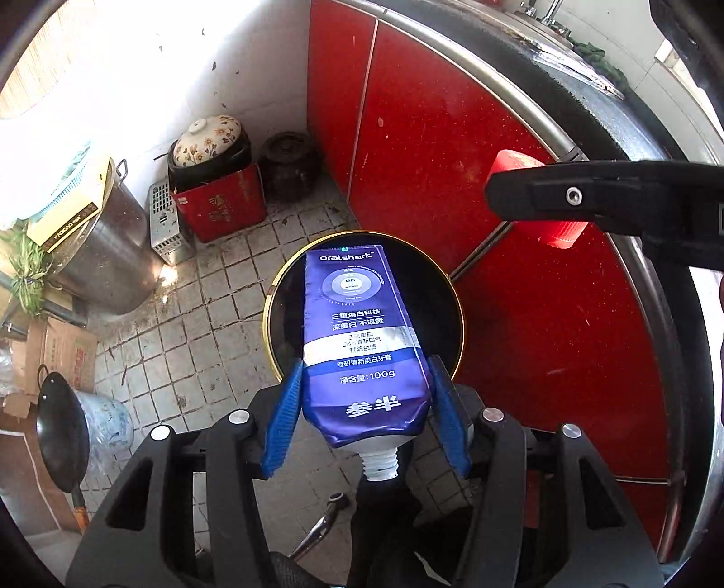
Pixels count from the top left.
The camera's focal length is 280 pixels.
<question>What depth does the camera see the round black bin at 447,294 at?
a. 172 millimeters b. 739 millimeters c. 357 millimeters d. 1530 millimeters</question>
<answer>c. 357 millimeters</answer>
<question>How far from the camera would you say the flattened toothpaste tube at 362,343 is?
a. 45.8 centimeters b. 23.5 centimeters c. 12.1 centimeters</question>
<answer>c. 12.1 centimeters</answer>
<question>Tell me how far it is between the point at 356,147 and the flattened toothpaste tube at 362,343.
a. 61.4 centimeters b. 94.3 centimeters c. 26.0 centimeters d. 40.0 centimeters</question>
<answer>a. 61.4 centimeters</answer>
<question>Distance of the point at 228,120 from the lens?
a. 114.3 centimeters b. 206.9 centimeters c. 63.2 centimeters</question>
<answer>c. 63.2 centimeters</answer>
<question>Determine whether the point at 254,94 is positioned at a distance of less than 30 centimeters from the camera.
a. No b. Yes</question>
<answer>a. No</answer>
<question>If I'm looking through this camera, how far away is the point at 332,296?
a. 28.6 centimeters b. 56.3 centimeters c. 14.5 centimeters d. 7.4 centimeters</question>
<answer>c. 14.5 centimeters</answer>
